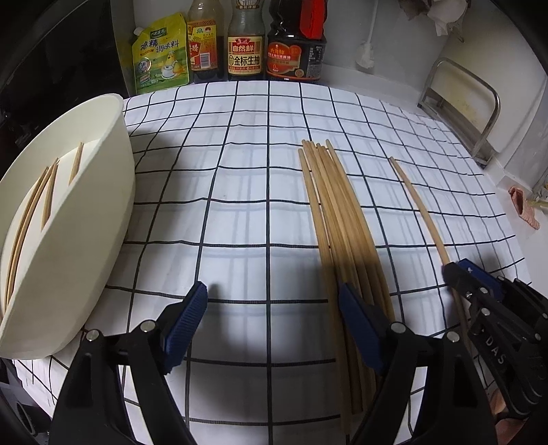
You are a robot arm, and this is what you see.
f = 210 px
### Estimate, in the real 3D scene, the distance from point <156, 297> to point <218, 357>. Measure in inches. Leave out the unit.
2.2

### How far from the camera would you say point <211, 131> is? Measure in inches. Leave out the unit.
8.5

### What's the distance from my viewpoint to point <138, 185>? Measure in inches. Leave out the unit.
6.7

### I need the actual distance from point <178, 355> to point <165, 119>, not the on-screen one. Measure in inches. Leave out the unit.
11.3

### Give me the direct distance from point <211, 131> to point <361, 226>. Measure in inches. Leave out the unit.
7.5

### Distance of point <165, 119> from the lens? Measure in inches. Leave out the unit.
9.3

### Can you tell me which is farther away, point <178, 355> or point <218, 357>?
point <218, 357>

